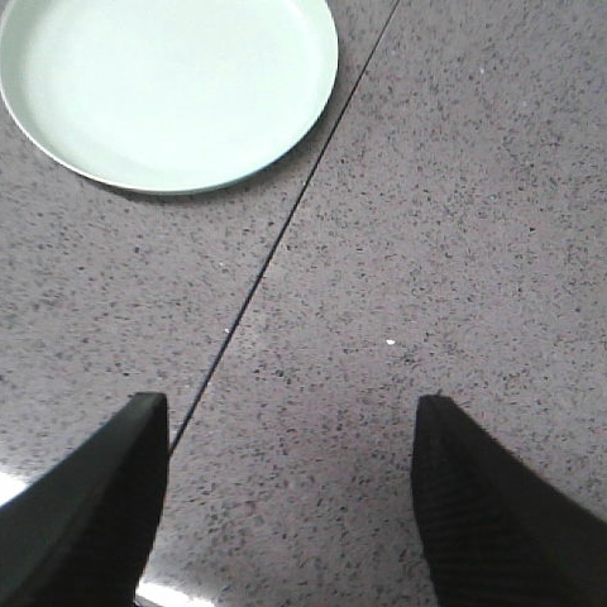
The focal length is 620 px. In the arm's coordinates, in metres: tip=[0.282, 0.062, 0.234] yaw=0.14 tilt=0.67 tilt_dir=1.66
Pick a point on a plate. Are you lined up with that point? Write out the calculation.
Plate: at (167, 89)
Going straight down, the gripper lands at: (270, 458)
Gap right in the picture ≈ -0.065 m
Gap up in the picture ≈ 0.205 m
Picture right, in the arm's axes = (cos(yaw), sin(yaw)) = (cos(0.14), sin(0.14)) = (0.990, 0.140)
Picture up, in the arm's axes = (-sin(yaw), cos(yaw)) = (-0.140, 0.990)
Move = gap right × picture right + gap up × picture up = -0.065 × (0.990, 0.140) + 0.205 × (-0.140, 0.990) = (-0.093, 0.194) m
Goal = tip + move = (0.282, 0.062) + (-0.093, 0.194) = (0.189, 0.256) m
Length of the move = √((-0.093)² + 0.194²) = 0.215 m
Lined up (within 0.02 m)? 0.215 ≥ 0.02, so no
